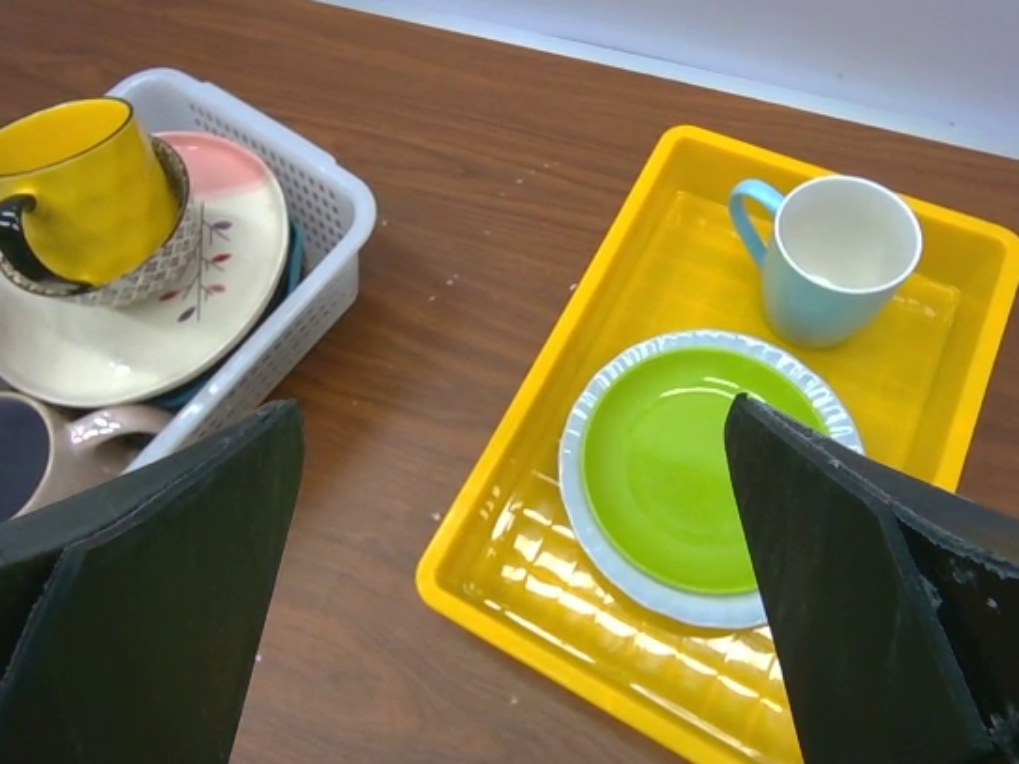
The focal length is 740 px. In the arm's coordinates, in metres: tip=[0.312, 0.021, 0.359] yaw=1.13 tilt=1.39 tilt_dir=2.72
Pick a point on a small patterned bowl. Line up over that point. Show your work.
Small patterned bowl: at (158, 258)
Going straight down, the gripper lands at: (581, 630)
Error right in the image: about -0.221 m
Error up in the image: about 0.176 m
Image right, in the arm's axes = (cos(yaw), sin(yaw)) = (cos(1.13), sin(1.13)) = (0.427, 0.904)
Image up, in the arm's axes = (-sin(yaw), cos(yaw)) = (-0.904, 0.427)
Move = error right * image right + error up * image up = -0.221 * (0.427, 0.904) + 0.176 * (-0.904, 0.427) = (-0.253, -0.125) m
Goal = tip + move = (0.312, 0.021) + (-0.253, -0.125) = (0.059, -0.104) m
Length of the move = sqrt((-0.253)^2 + (-0.125)^2) = 0.282 m
Lined up before the move (within 0.02 m)? 0.282 >= 0.02, so no
